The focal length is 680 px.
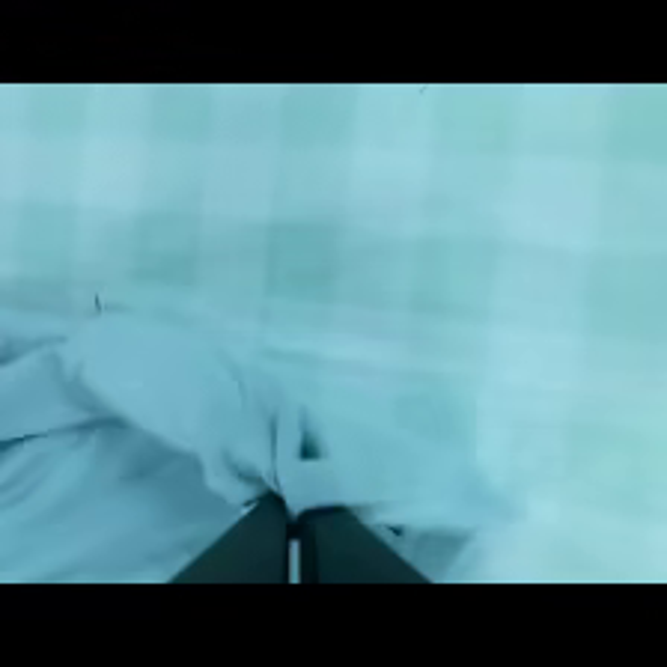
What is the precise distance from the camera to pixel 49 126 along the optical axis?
36.8 centimetres

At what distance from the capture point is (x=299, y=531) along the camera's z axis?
7.13 inches

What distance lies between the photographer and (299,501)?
0.183m
